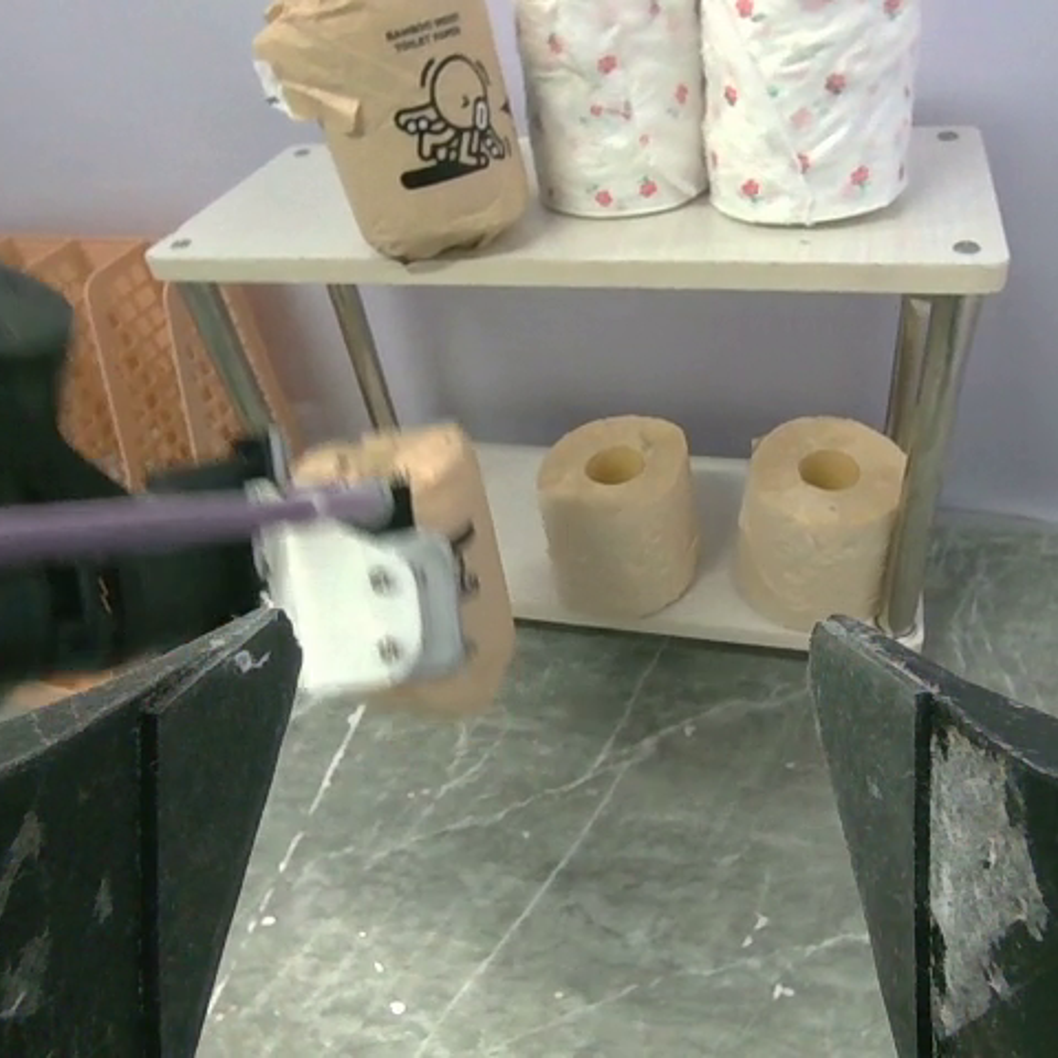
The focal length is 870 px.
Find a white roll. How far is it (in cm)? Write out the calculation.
Position in the image: (805, 76)
Edges: (706, 112), (911, 112)
Size in the image = 911 - 706 = 205 px
Actual size ≈ 10.3 cm
Distance from the camera = focal length * actual size / size in the image = 870 * 10.3 / 205 = 43.7 cm
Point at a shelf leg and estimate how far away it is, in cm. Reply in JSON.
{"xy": [953, 314], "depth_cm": 44.0}
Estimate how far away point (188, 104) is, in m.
0.708
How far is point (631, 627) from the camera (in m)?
0.657
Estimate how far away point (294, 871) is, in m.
0.594
